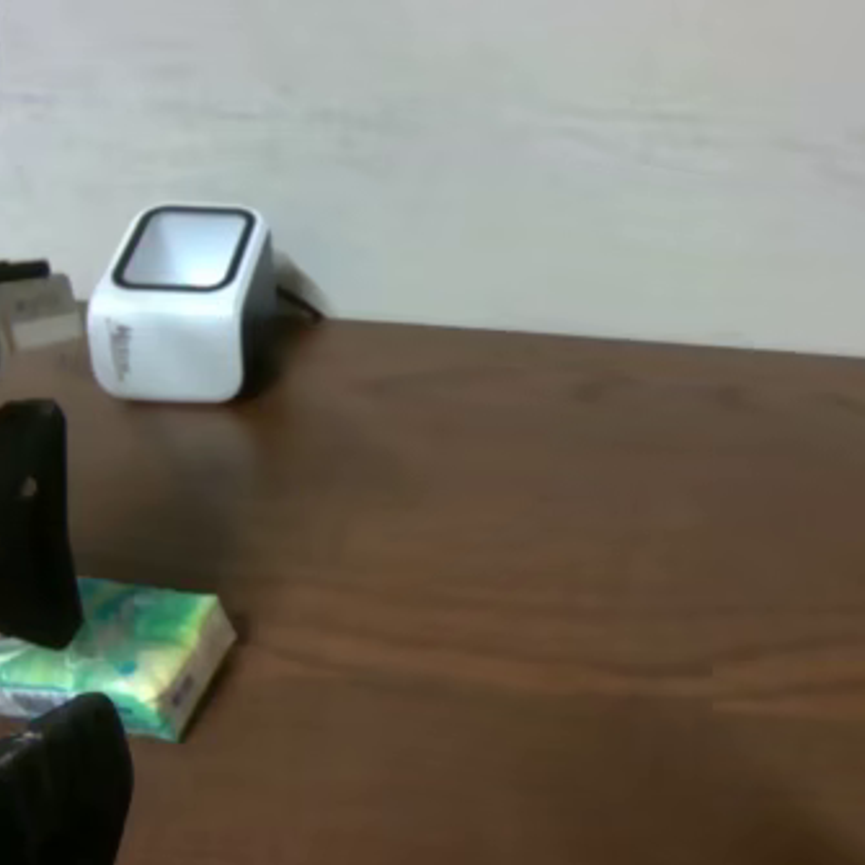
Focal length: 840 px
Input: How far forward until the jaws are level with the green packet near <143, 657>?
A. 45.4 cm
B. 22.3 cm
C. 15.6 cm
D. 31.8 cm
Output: C.
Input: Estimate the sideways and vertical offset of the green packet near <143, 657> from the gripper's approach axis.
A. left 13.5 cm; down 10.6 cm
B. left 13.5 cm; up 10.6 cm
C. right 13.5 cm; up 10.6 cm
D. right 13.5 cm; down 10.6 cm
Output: A.
